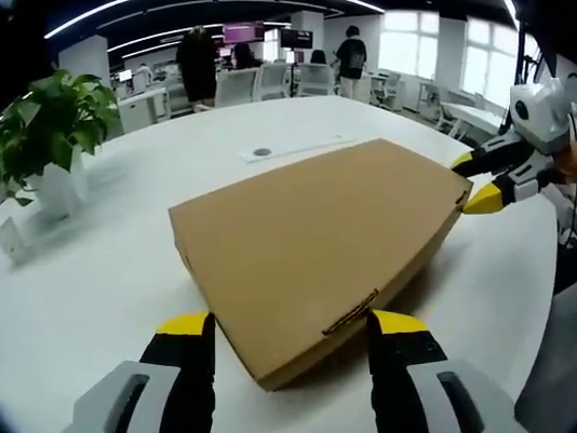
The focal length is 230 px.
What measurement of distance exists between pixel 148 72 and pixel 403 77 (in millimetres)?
5864

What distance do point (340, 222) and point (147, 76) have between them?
5.868 metres

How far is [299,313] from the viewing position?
0.340 ft

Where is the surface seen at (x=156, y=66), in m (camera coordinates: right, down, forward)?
(-3.752, -4.188, 4.572)

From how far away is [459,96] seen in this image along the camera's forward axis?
3.001 metres

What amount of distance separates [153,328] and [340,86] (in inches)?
146.75

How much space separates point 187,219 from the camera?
15.8cm

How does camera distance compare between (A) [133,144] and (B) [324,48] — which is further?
(B) [324,48]

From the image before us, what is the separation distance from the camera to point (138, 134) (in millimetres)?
710

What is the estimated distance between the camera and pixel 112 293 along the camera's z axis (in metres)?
0.204

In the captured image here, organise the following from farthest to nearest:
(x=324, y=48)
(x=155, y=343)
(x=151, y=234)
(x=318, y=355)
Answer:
(x=324, y=48) > (x=151, y=234) > (x=318, y=355) > (x=155, y=343)

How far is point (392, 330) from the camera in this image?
0.088 m

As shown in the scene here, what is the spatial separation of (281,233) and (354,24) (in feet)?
22.478

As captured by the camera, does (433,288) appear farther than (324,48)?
No

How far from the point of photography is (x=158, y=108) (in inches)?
102.70

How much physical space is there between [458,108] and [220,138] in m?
2.137

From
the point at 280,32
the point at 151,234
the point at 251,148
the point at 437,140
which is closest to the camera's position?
the point at 151,234

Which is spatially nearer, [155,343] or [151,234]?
[155,343]

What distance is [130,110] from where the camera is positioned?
83.82 inches

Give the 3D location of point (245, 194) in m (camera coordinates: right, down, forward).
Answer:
(-0.034, -0.017, 0.179)

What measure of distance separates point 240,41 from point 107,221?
3308 millimetres

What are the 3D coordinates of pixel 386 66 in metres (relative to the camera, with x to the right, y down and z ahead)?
(2.313, -3.578, 4.215)

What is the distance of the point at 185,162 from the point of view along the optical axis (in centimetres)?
46.1
